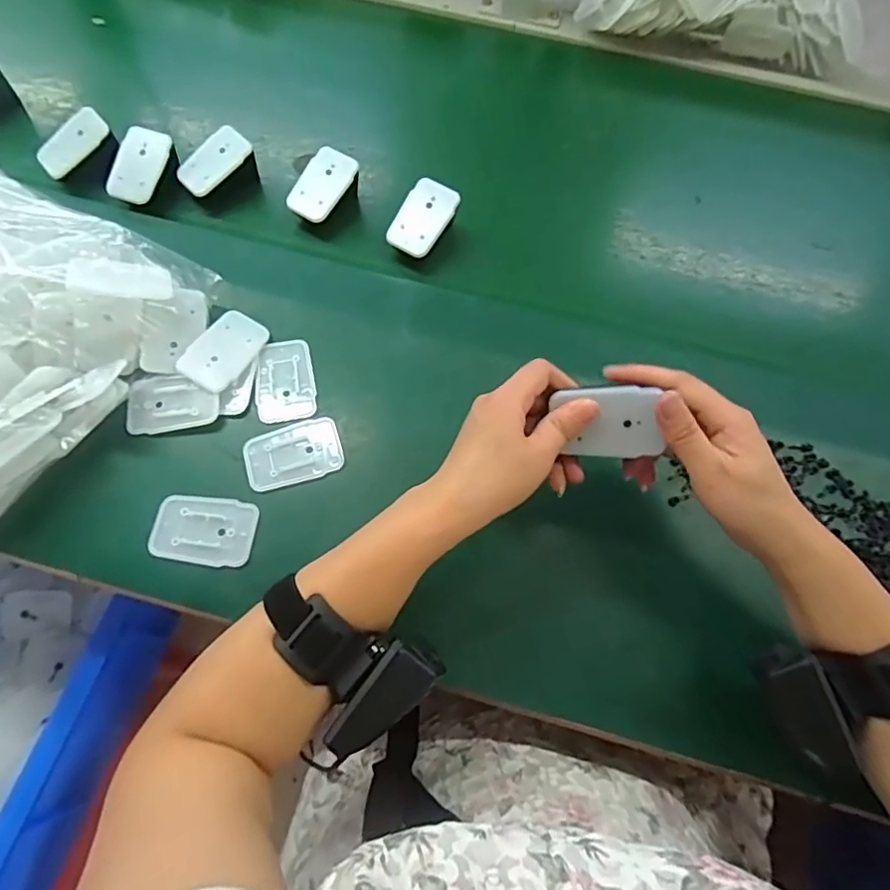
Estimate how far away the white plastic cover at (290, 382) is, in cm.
45.9
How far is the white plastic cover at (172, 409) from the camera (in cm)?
43.9
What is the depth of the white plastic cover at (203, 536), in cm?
40.1
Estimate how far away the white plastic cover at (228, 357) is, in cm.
44.9
